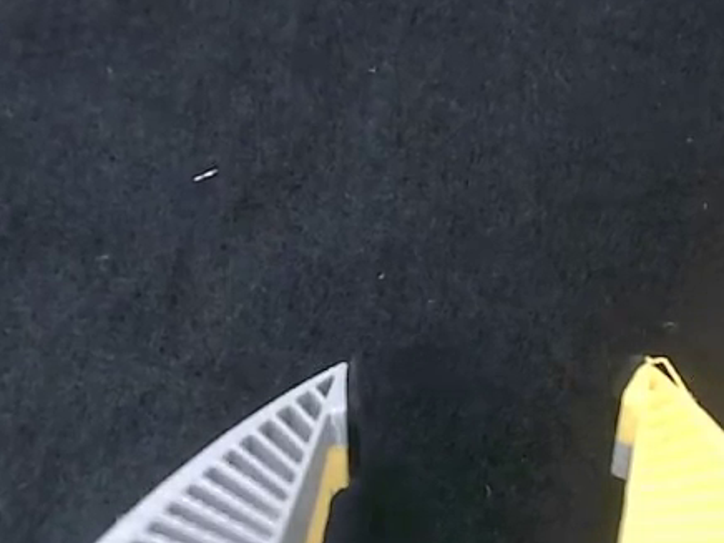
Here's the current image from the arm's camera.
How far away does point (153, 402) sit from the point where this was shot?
That's 14 centimetres.
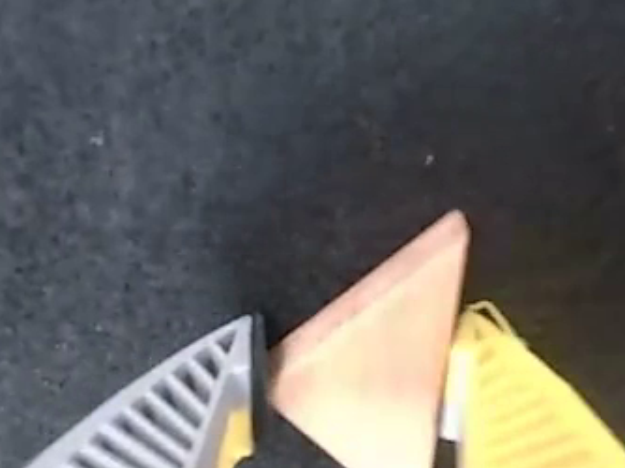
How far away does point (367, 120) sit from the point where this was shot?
That's 10 centimetres.
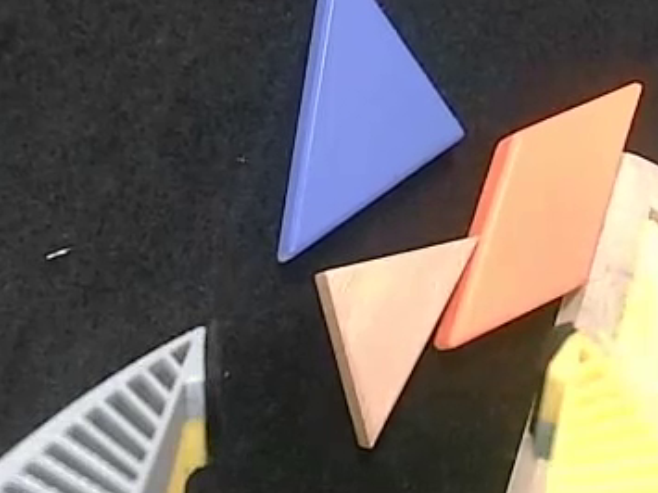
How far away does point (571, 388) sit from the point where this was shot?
That's 12 centimetres.
